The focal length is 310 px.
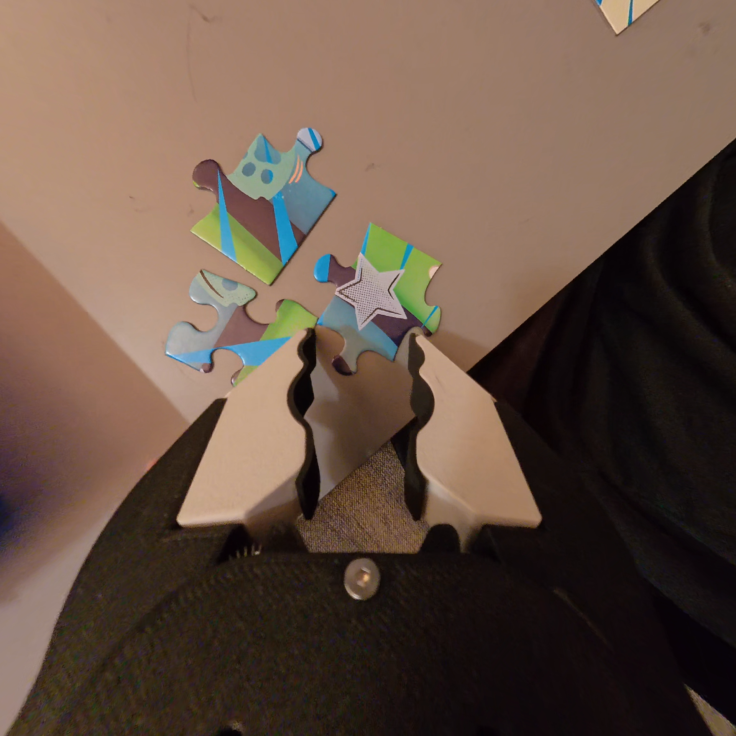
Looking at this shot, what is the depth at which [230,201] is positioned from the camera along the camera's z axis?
0.481ft

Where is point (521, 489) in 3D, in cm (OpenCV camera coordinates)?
(3.4, 2.7, 6.9)

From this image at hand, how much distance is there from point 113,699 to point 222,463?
40mm

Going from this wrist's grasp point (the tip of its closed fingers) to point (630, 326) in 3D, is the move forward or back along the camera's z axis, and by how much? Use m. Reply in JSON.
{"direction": "forward", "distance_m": 0.059}

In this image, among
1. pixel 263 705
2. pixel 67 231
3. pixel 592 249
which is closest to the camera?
pixel 263 705

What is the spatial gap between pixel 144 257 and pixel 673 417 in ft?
1.006

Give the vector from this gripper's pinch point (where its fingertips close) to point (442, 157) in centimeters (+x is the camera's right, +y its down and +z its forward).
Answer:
(3.9, -9.6, 0.9)

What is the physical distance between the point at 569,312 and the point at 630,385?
0.209ft

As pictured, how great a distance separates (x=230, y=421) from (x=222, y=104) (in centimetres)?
15.3

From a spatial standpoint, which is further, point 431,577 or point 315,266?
point 315,266

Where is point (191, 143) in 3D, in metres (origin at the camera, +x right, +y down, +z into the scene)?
(-0.082, -0.104, 0.143)

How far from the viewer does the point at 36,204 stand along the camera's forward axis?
13.4 cm

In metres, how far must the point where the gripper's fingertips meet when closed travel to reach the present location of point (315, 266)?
0.045

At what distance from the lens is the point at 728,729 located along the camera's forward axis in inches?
9.93

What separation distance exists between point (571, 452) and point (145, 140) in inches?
12.50

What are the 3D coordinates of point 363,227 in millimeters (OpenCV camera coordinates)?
(-2, -71, 157)

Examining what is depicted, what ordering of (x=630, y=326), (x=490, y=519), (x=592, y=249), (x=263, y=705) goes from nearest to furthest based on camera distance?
(x=263, y=705) → (x=490, y=519) → (x=592, y=249) → (x=630, y=326)

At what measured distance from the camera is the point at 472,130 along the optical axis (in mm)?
164

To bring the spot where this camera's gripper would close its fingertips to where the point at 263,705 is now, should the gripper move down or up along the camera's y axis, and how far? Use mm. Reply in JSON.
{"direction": "down", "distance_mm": 56}

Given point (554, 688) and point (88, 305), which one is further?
point (88, 305)

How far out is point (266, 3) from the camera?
0.146 metres

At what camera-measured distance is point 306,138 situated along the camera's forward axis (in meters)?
0.151

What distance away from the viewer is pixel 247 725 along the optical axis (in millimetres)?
37

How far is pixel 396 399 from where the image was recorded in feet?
0.535

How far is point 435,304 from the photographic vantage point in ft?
0.540

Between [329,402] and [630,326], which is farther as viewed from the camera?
[630,326]

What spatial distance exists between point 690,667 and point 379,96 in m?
0.447
